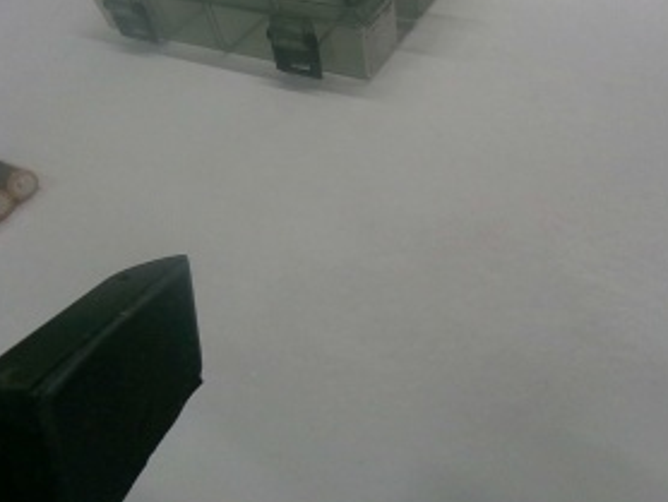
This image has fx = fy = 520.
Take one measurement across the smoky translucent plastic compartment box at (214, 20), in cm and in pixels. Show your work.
Actual size ≈ 18.8 cm
Opposite edges: (106, 20), (416, 20)
Size in the image = 416 − 106 = 310 px
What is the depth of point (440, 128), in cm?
25.2
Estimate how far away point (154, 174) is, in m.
0.249
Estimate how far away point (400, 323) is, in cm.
18.9
